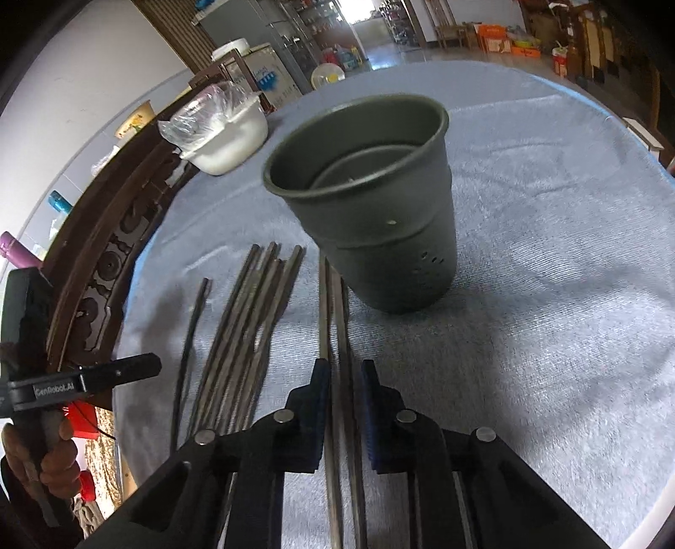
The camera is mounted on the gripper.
1. How far away from the viewer does the surface at (205, 409) sit?
Roughly 17.3 centimetres from the viewpoint.
2. Tell me how far it is between the surface at (207, 442) and the surface at (494, 327).
Roughly 14.4 centimetres.
3. The surface at (174, 158) further away than the surface at (496, 184)? (Y/N)
Y
4. Is the surface at (494, 327) set back farther from the camera than the surface at (308, 76)? (Y/N)
N
5. Which is closer to the camera if you compare the surface at (176, 273) and the surface at (207, 442)?
The nearer one is the surface at (207, 442).
